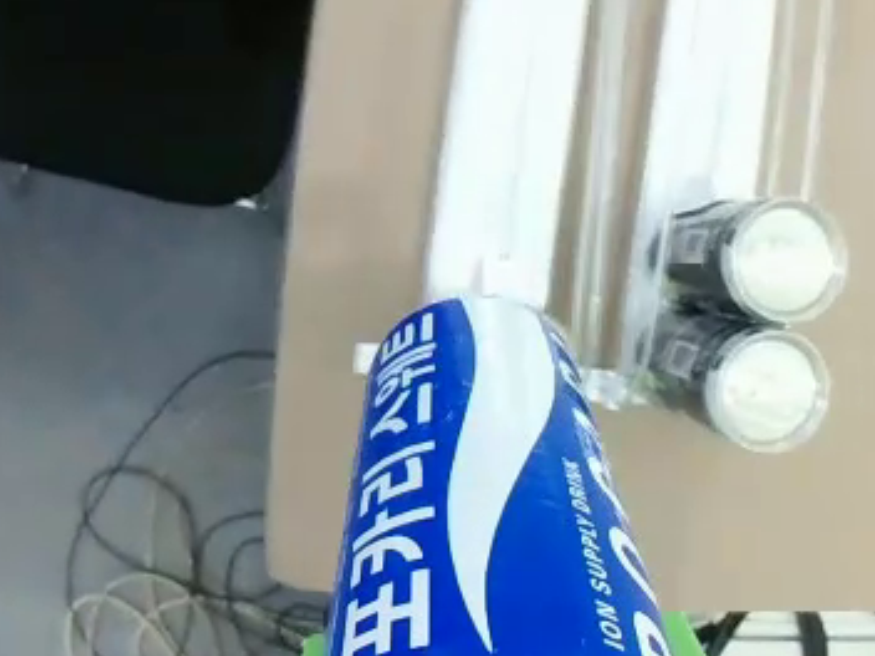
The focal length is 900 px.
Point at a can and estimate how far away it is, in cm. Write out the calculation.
Pixel: (769, 259)
Edges: (755, 202), (755, 316)
Size in pixels = 316 - 202 = 114 px
Actual size ≈ 4.9 cm
Distance from the camera = focal length · actual size / size in pixels = 900 · 4.9 / 114 = 38.7 cm
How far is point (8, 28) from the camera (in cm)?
90.2
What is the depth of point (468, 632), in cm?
10.5
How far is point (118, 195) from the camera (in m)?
1.348
